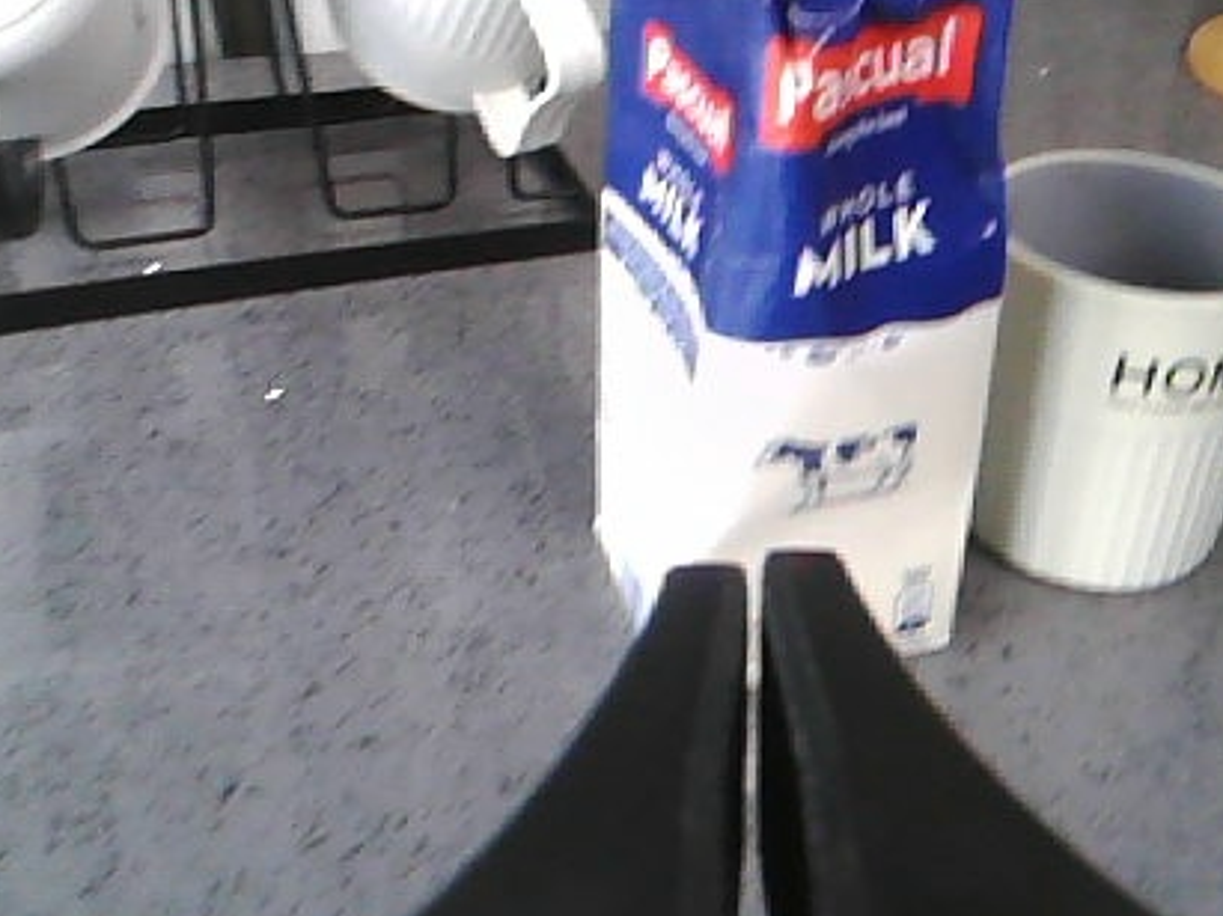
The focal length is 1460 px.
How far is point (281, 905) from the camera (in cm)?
29.6
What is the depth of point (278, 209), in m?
0.522
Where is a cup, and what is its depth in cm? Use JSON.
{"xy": [1176, 304], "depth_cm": 33.7}
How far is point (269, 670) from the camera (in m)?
0.348
